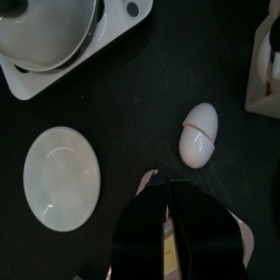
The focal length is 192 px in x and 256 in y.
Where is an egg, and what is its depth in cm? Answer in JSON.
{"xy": [199, 133], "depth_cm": 21.5}
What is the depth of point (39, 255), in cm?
25.9
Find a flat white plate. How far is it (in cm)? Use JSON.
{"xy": [61, 179], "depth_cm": 25.1}
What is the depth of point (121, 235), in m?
0.073
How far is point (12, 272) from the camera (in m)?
0.261
